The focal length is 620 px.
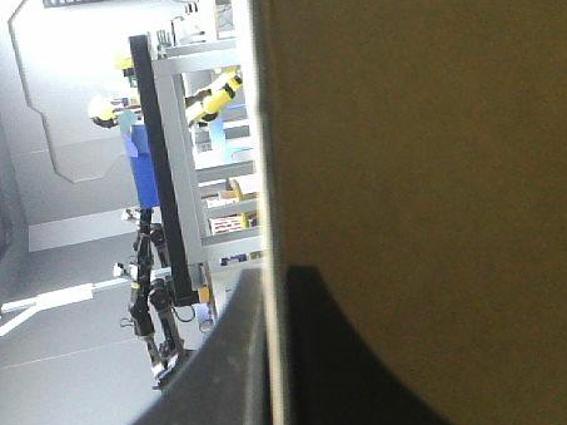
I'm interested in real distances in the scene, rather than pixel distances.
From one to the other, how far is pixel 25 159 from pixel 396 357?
5039mm

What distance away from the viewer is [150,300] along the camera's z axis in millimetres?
2146

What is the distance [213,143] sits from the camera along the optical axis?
3655 millimetres

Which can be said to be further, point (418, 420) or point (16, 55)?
point (16, 55)

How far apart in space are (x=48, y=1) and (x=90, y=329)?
2370 millimetres

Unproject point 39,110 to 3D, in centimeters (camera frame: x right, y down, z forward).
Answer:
(-185.7, -77.3, 465.8)

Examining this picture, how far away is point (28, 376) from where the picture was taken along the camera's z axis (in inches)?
156.19

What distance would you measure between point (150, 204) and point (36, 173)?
304.1 centimetres

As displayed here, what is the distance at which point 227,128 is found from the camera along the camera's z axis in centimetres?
381.7

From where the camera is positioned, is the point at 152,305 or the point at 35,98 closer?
the point at 152,305

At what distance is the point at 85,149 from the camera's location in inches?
191.17

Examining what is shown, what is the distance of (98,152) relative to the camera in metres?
4.89

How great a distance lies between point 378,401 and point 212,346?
2.5 centimetres

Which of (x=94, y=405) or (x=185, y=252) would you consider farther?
(x=94, y=405)

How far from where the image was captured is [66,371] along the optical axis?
156.69 inches

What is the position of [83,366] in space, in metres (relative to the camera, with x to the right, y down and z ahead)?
(-1.258, 0.960, 4.016)

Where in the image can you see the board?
(456,132)

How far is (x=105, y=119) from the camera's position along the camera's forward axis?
345.0 centimetres
